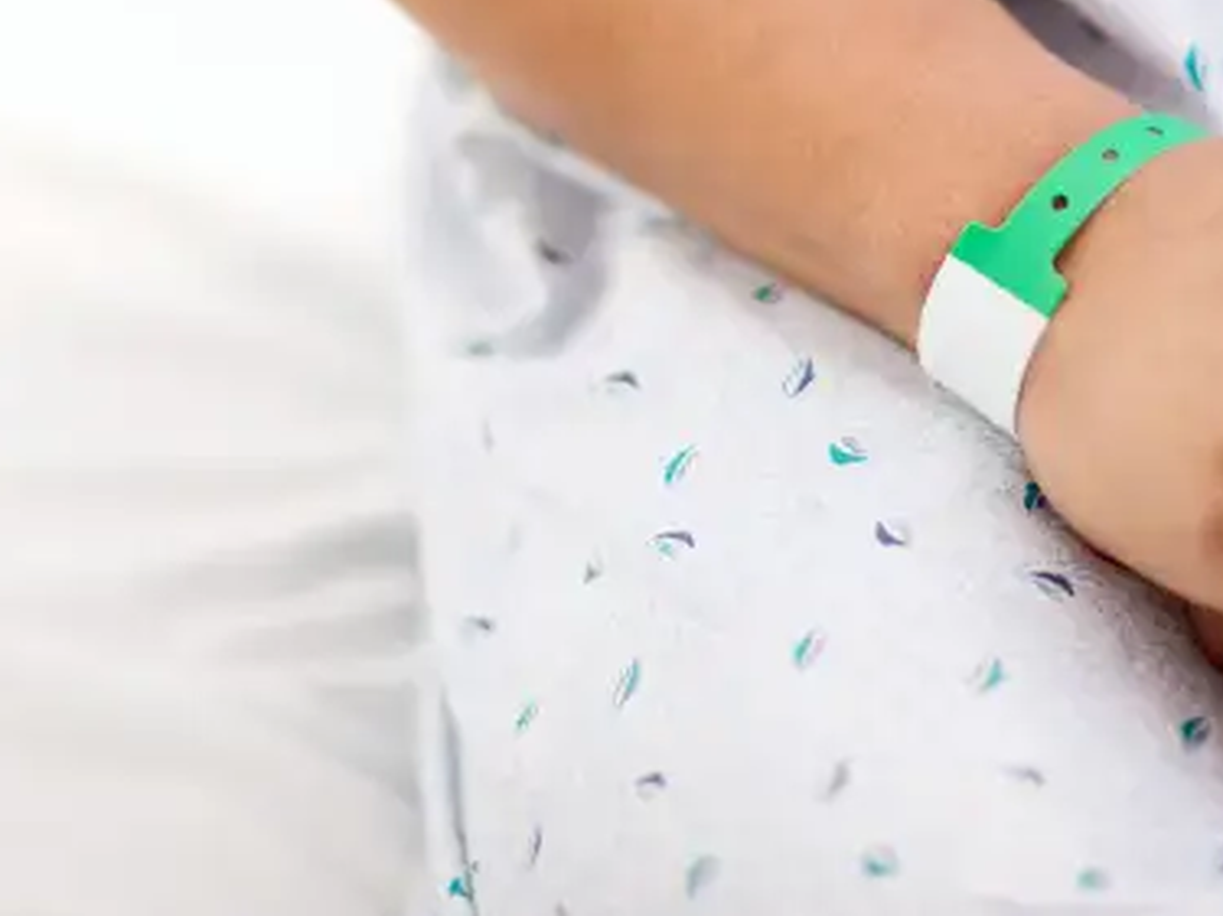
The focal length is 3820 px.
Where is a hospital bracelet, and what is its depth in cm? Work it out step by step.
Pixel: (1025, 268)
Edge pixels: (940, 383), (1139, 115)
Span in pixels = sqrt((1139 - 940)^2 + (383 - 115)^2) = 334 px
Actual span ≈ 6.3 cm
Distance = focal length * actual span / span in pixels = 3820 * 6.3 / 334 = 72.1 cm
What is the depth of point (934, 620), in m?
0.715
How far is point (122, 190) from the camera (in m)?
0.985
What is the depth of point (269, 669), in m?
0.846
